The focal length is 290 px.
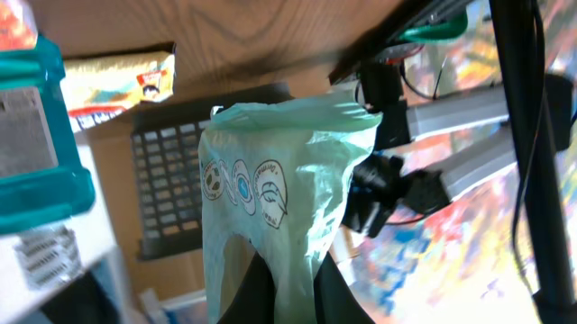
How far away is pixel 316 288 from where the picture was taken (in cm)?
6.9

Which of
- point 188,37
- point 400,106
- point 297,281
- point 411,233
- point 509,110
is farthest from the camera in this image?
point 411,233

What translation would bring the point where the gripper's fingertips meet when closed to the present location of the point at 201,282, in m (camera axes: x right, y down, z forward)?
(-0.292, 0.387, 0.916)

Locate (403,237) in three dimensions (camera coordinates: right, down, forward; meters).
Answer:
(0.446, 0.290, 1.104)

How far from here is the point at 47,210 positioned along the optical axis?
0.20 metres

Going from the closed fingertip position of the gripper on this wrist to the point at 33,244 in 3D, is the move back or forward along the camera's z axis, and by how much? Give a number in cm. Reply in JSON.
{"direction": "forward", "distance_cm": 10.0}

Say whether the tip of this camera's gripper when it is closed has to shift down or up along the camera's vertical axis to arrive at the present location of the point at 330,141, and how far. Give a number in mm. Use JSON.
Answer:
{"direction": "up", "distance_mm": 40}

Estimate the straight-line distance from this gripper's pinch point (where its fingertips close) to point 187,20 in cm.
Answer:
21.8

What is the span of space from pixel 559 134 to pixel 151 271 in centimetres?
112.8

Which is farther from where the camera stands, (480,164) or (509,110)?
(480,164)

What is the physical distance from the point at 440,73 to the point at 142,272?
49.30 inches

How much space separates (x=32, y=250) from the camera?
19.5 centimetres

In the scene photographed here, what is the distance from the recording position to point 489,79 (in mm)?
1044

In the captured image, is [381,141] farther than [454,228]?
No

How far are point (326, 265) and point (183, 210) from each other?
51.5 cm

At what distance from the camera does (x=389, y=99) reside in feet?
1.48

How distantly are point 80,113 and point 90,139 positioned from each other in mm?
620

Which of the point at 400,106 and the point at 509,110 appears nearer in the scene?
the point at 509,110

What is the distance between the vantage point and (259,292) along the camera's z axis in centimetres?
6.5

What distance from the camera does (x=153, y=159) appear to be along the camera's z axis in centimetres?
54.5

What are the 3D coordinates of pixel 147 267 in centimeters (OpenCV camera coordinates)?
(-47.9, 37.1, 100.6)

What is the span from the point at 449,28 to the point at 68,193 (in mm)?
405

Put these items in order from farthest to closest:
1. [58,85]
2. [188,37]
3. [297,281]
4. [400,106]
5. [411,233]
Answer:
[411,233], [400,106], [188,37], [58,85], [297,281]

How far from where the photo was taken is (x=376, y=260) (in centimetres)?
110.0

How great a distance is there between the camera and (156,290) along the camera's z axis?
1.01 metres

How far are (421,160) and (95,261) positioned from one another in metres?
1.12

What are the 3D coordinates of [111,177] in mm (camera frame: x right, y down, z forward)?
(-593, 58, 987)
